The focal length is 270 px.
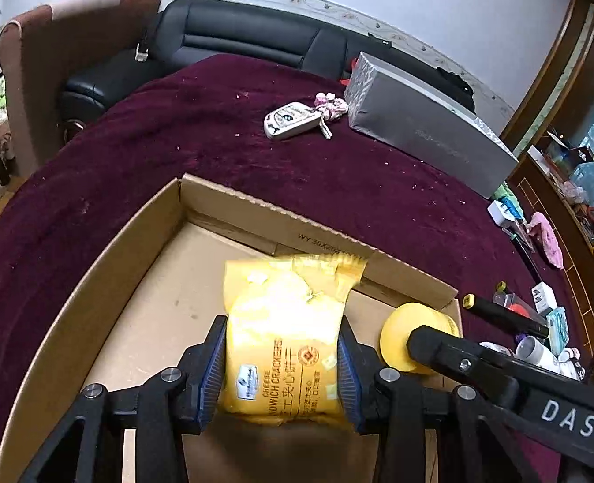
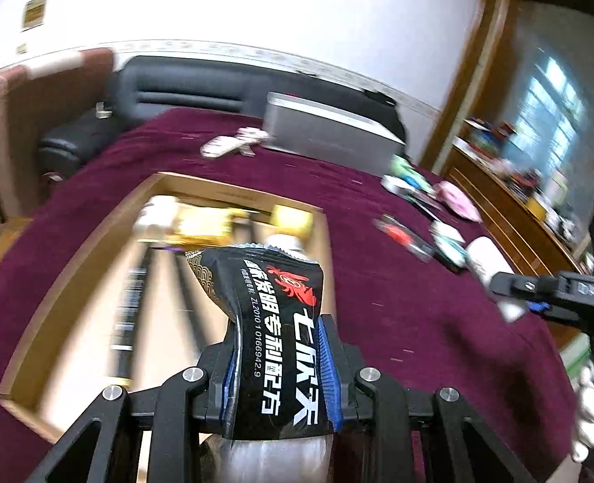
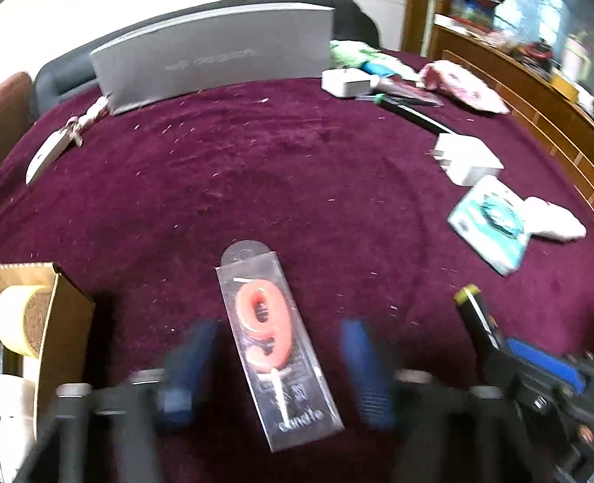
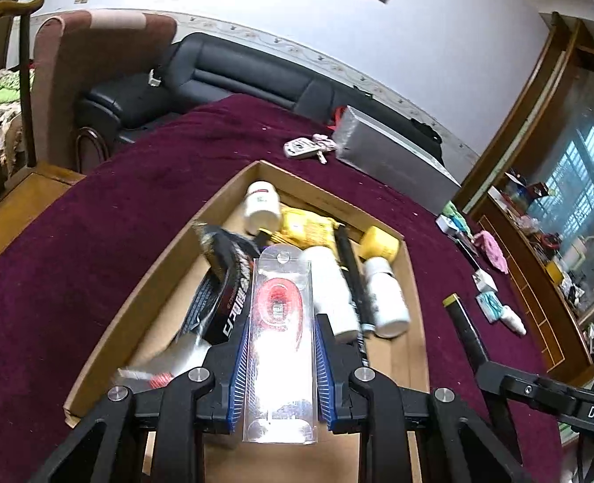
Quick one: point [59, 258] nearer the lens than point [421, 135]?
yes
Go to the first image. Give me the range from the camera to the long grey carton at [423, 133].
332 mm
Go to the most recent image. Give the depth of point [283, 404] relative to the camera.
89 mm
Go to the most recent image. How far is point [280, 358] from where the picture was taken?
100 mm
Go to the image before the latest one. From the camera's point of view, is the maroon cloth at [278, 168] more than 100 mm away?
yes
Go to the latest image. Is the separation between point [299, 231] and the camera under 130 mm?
no
